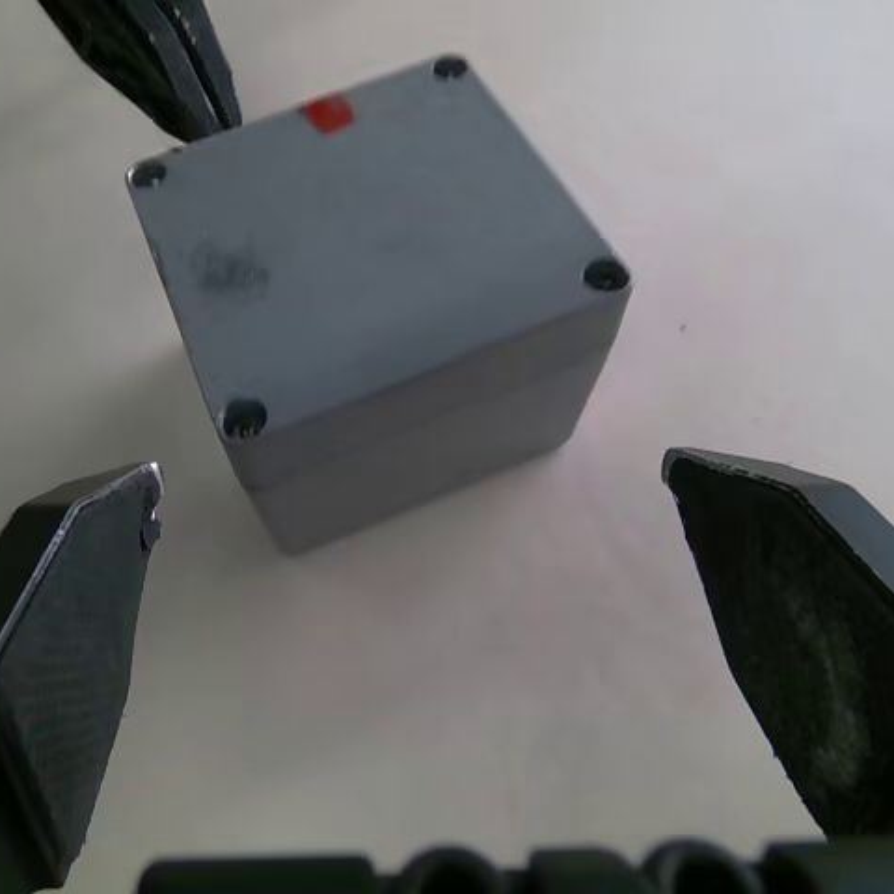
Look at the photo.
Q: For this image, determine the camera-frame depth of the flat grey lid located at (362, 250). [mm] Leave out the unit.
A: 128
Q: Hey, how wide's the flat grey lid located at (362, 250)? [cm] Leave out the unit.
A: 7.2
